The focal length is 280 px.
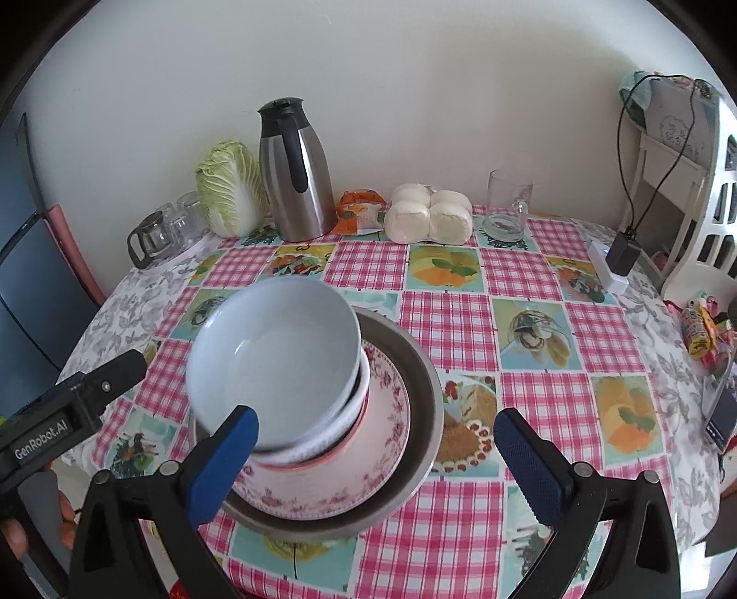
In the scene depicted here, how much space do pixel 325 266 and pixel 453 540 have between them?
16.39 inches

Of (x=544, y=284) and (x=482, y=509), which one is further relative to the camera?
(x=544, y=284)

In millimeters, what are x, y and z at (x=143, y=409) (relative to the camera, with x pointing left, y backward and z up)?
(330, -293, -121)

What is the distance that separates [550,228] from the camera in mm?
484

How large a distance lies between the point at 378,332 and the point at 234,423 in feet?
0.664

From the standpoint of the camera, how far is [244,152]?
0.442 meters

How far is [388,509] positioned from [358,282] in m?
0.315

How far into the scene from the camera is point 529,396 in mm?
270

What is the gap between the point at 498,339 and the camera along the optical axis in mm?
325

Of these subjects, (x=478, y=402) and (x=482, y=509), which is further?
(x=478, y=402)

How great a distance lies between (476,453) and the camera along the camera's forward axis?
0.786 ft

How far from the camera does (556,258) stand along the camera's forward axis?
42.2cm

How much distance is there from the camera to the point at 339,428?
0.486ft

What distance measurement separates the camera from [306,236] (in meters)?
0.510

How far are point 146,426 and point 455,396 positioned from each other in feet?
1.316

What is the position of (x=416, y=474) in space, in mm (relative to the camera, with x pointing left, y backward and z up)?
(-31, -183, -108)

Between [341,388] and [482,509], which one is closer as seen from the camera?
[341,388]

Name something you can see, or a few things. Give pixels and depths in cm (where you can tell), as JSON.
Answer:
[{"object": "pale blue bowl", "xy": [277, 360], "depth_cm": 17.4}, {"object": "glass mug", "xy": [507, 205]}, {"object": "steel basin", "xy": [426, 369], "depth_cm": 24.1}, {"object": "pink floral plate", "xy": [392, 415], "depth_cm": 23.3}]
